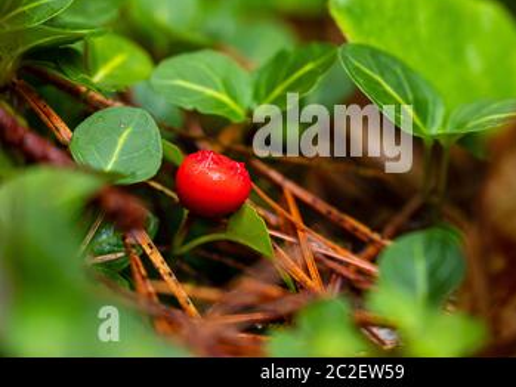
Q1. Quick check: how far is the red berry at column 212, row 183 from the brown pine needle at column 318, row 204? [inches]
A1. 0.9 inches

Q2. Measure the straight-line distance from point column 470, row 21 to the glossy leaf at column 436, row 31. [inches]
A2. 0.4 inches

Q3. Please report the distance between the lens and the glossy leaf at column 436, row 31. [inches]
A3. 7.0 inches

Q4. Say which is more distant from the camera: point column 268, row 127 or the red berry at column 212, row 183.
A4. point column 268, row 127

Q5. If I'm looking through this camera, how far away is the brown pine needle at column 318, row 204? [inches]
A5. 6.1 inches

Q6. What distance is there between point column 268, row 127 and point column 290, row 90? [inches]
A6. 0.3 inches

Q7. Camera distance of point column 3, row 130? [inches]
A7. 5.2 inches

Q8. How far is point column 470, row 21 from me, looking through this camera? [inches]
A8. 7.3 inches

